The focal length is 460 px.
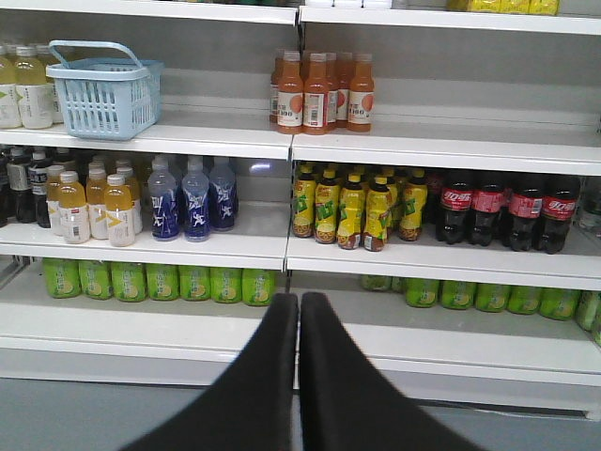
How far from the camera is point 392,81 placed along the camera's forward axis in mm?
1361

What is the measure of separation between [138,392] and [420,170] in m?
0.993

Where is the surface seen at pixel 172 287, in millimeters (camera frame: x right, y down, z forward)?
(-385, 231, 1435)

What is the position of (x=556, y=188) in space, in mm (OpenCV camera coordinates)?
(682, -63, 1234)

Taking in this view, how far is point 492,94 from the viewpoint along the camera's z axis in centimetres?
135.2

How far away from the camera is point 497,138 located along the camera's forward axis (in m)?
1.234

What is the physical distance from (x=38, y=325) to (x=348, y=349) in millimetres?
1452

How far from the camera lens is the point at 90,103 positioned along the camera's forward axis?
1029 mm

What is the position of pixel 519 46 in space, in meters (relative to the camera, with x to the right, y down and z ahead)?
(0.617, -0.461, 1.300)

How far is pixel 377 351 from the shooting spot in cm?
126.6

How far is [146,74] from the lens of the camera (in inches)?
42.30

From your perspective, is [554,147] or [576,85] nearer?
[554,147]

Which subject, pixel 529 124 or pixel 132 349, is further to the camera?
pixel 529 124

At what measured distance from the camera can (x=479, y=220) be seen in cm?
127.9

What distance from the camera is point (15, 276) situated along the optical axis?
5.018 feet

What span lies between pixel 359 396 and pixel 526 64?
1464 mm

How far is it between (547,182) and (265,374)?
1359 mm

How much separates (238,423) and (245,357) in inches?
0.87

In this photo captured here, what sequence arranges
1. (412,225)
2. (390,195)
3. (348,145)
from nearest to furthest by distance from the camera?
(348,145), (390,195), (412,225)

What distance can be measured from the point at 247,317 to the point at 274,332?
1.335 meters

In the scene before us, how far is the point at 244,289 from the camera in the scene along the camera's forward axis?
142.5cm

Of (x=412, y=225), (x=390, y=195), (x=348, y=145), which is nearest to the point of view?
(x=348, y=145)

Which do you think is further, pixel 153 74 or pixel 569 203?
pixel 569 203
